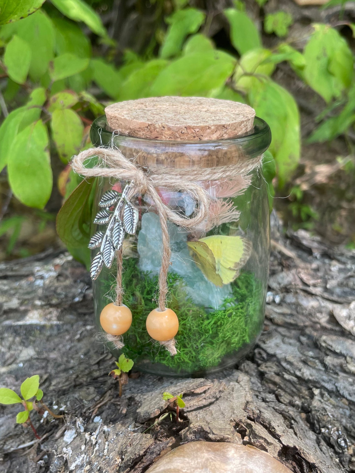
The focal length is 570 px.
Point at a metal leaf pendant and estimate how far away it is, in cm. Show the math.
Position in the image: (112, 227)
Edges: (94, 278), (131, 182)
Span in the image = √((131 - 94)² + (278 - 182)²) = 103 px
Physical span ≈ 3.7 cm
Depth = focal length · physical span / span in the image = 570 · 3.7 / 103 = 20.5 cm
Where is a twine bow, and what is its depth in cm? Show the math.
Position in the image: (148, 187)
Edges: (112, 147), (175, 353)
Span in the image = √((175 - 112)² + (353 - 147)²) = 215 px
Physical span ≈ 7.6 cm
Depth = focal length · physical span / span in the image = 570 · 7.6 / 215 = 20.1 cm
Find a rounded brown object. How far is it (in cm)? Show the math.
Position in the image: (180, 118)
Edges: (106, 116), (253, 118)
Span in the image = √((253 - 106)² + (118 - 116)²) = 147 px
Physical span ≈ 5.4 cm
Depth = focal length · physical span / span in the image = 570 · 5.4 / 147 = 20.9 cm
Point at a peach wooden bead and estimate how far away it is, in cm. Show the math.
Position in the image: (115, 318)
Edges: (100, 316), (131, 322)
Span in the image = √((131 - 100)² + (322 - 316)²) = 32 px
Physical span ≈ 1.2 cm
Depth = focal length · physical span / span in the image = 570 · 1.2 / 32 = 21.4 cm
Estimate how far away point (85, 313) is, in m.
0.28
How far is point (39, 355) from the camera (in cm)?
25.1
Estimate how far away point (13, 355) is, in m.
0.25
